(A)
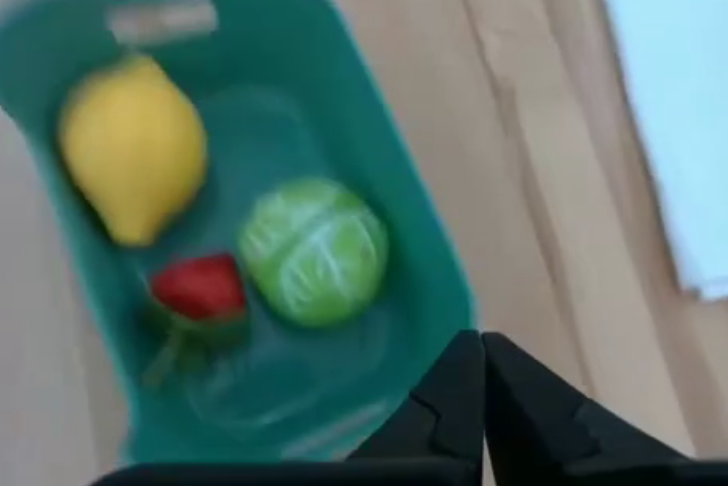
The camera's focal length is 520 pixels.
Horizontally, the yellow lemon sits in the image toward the left.
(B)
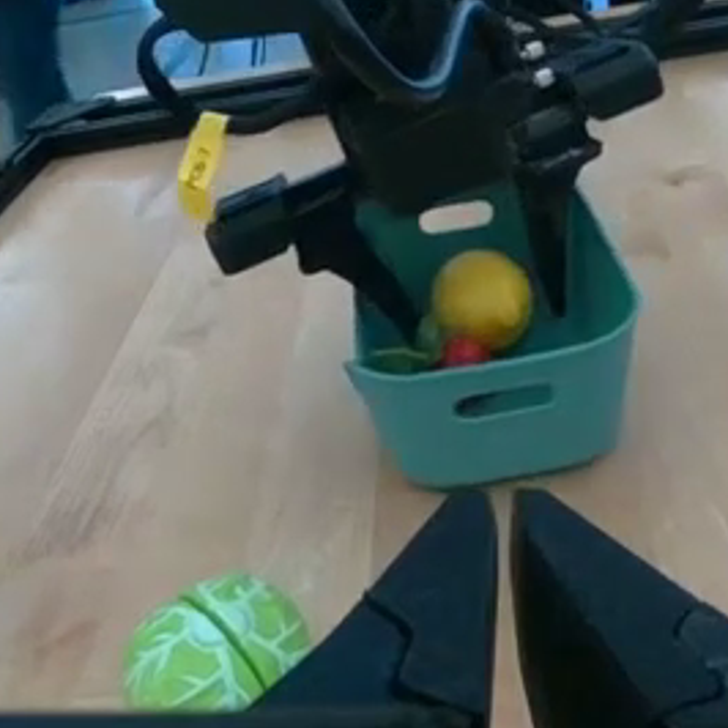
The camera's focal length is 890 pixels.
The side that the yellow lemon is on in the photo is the right.
